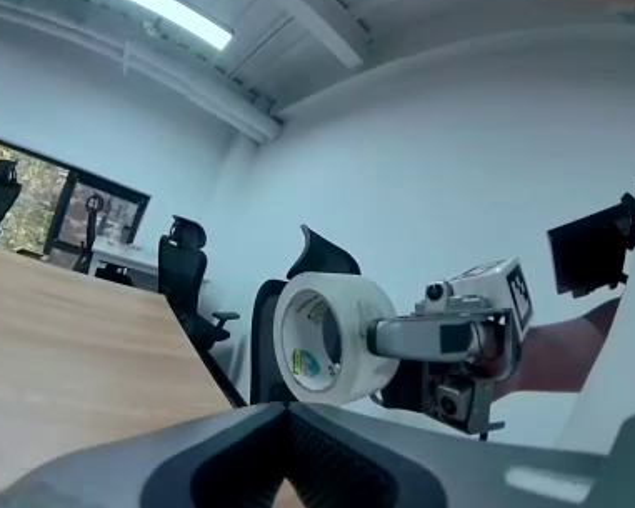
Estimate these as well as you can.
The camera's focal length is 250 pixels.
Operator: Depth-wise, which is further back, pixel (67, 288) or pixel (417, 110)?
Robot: pixel (417, 110)
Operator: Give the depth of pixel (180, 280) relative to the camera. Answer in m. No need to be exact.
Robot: about 1.4 m
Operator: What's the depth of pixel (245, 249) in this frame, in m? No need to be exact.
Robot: about 2.1 m
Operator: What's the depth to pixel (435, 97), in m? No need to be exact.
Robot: about 1.3 m
